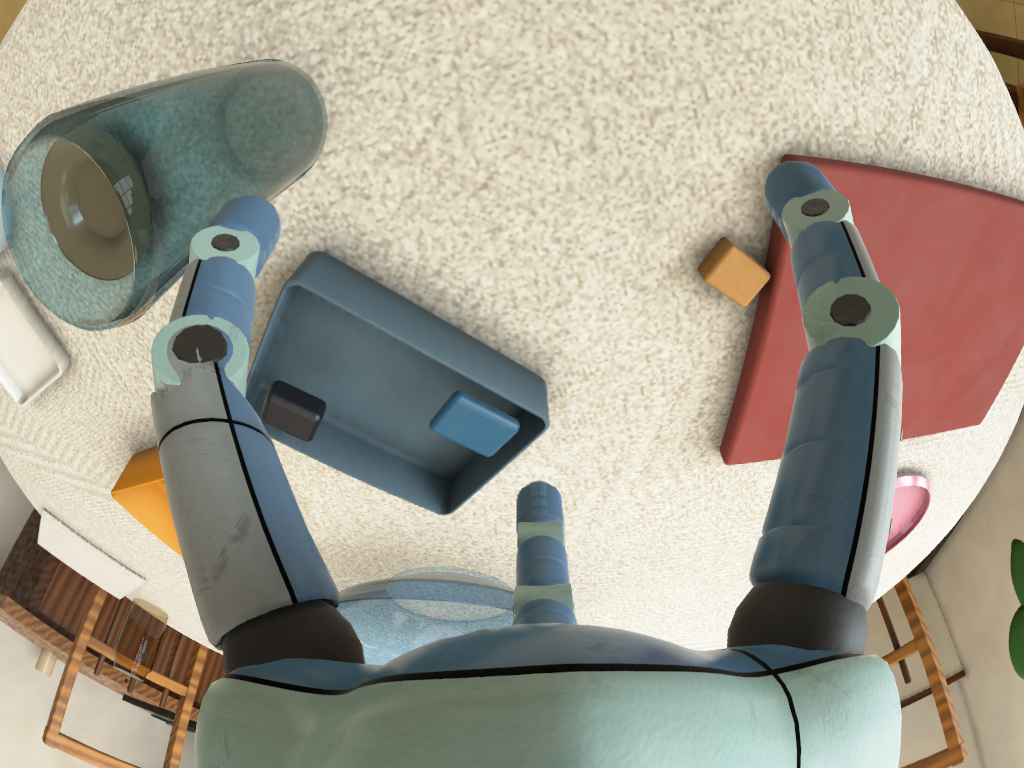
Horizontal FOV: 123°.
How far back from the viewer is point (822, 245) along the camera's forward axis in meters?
0.07

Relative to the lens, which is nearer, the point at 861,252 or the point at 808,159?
the point at 861,252

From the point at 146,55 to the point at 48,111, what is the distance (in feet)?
0.36

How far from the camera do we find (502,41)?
20.2cm

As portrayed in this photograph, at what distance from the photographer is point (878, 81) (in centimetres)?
19.2

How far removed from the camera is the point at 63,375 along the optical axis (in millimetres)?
343

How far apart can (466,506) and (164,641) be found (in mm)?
2275

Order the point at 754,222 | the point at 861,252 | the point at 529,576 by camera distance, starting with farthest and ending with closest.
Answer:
the point at 754,222 > the point at 529,576 > the point at 861,252

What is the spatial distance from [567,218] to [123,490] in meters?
0.48

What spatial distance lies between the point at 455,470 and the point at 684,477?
0.21 meters

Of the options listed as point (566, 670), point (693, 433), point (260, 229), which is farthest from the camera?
point (693, 433)

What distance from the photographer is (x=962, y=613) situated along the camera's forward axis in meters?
1.89

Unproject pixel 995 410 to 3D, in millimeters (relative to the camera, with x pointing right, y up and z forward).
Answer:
(602, -33, 375)

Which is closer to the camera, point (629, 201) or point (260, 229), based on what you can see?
point (260, 229)

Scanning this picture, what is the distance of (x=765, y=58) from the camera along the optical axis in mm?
197

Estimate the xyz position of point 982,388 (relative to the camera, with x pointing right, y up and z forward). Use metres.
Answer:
(0.488, -0.005, 0.323)

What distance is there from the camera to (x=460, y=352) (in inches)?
11.68

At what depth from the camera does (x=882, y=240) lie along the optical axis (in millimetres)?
240

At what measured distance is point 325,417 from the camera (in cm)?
36.7

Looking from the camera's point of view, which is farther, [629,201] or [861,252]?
[629,201]

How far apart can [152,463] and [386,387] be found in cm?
27.2

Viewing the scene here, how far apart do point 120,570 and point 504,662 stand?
1.00 m

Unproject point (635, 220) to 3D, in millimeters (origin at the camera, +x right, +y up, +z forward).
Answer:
(74, 98, 268)
